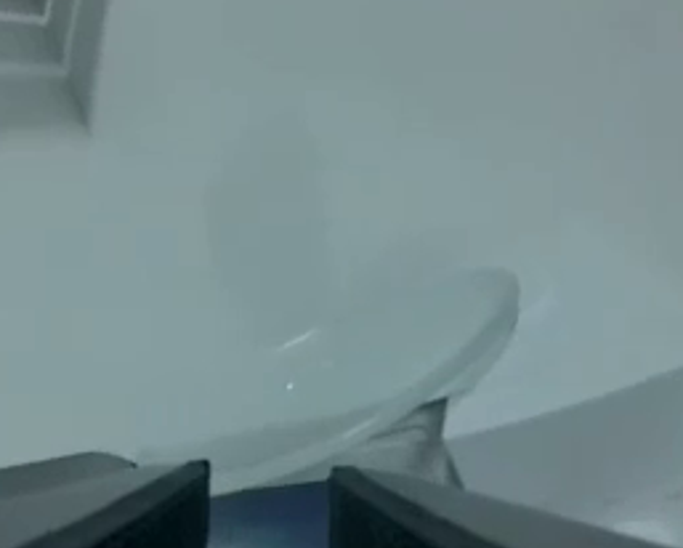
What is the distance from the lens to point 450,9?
424 millimetres

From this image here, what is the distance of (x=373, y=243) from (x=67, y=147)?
64.4 centimetres

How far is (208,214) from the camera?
25.44 inches

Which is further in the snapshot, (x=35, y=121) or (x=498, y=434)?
(x=35, y=121)

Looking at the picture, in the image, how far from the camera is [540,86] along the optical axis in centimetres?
41.4

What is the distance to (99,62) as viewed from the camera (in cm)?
66.3

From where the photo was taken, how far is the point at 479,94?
0.442 m

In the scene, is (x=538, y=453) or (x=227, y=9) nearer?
(x=538, y=453)

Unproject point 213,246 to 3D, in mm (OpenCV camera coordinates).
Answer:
(-216, -48, 658)

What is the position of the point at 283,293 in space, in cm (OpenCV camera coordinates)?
(-9.1, 3.2, 62.6)

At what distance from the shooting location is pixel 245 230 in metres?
0.624

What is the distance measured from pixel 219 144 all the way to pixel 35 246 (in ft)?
1.186

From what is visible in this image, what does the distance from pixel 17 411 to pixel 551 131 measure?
778 mm

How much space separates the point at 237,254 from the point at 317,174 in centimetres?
19.6

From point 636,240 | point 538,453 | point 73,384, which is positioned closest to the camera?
point 538,453

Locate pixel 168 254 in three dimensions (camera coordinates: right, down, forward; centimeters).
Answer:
(-32.5, -3.8, 70.9)

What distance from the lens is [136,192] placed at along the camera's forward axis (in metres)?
0.705

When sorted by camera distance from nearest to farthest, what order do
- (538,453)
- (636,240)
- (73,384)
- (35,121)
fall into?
(538,453) → (636,240) → (73,384) → (35,121)

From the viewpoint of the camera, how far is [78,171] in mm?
677

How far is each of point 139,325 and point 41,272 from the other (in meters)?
0.201

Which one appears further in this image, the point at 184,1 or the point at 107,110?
the point at 107,110

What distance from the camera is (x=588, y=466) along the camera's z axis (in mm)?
115

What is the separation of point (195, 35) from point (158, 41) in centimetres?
9.1
